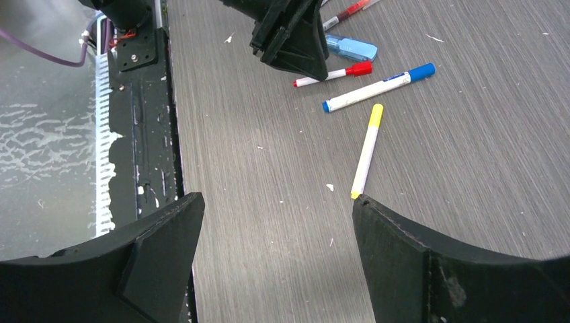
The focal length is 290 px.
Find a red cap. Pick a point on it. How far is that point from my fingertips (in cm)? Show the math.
Where the fingertips would meet: pixel (275, 200), depth ~ 14.9 cm
Red cap: pixel (361, 68), depth ~ 37.9 cm
Forward = object depth - fingertip depth = 37.9 - 14.9 = 23.0 cm
Right of the fingertips ~ 10.7 cm
Down from the fingertips ~ -14.3 cm
Straight-line distance = sqrt(forward**2 + right**2 + down**2) = sqrt(23.0**2 + 10.7**2 + (-14.3)**2) = 29.1 cm
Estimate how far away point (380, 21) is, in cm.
40.3
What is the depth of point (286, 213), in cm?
35.7
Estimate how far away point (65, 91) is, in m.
0.490
